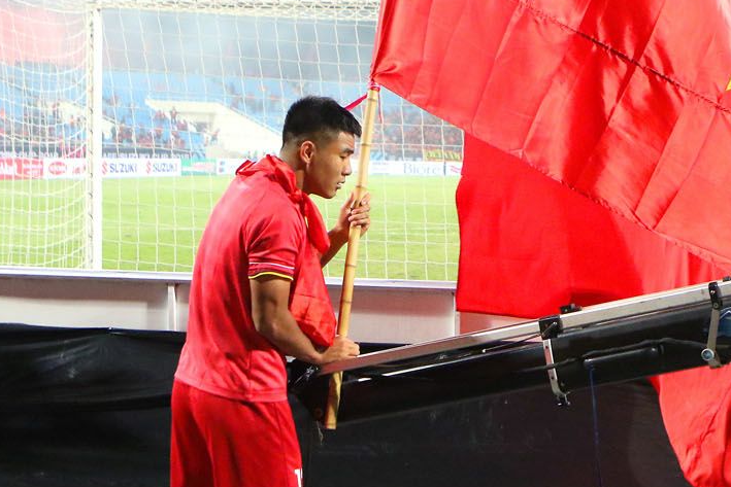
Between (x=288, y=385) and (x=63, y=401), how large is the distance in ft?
6.86

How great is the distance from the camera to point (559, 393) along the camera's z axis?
8.27 feet

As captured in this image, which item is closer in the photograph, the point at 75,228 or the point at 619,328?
the point at 619,328

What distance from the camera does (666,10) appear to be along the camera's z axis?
2.58 meters

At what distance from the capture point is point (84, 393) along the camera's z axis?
474 centimetres

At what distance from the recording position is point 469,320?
4.77 meters

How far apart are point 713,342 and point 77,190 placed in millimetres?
12411

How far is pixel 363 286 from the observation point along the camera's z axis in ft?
16.1

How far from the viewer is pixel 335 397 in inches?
110

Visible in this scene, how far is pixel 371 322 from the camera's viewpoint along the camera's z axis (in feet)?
16.3

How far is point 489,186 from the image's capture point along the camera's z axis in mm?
3142

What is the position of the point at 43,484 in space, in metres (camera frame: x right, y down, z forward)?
(-1.25, 0.94, 4.79)

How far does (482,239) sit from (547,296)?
0.24 m

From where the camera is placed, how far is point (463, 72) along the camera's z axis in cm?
257

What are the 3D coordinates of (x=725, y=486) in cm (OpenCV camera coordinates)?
(87, 59, 272)

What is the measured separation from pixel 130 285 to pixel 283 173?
2.52 meters

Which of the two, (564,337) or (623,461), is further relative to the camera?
(623,461)

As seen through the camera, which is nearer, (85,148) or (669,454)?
(669,454)

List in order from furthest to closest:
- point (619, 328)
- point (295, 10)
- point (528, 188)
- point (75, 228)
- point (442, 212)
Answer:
point (442, 212) → point (75, 228) → point (295, 10) → point (528, 188) → point (619, 328)

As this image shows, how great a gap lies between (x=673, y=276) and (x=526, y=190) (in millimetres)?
476

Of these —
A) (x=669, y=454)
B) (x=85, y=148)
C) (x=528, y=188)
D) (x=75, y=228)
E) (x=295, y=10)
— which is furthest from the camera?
(x=75, y=228)

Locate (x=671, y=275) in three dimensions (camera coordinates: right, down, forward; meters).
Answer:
(0.85, 0.09, 3.08)

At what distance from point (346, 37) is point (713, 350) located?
77.5ft
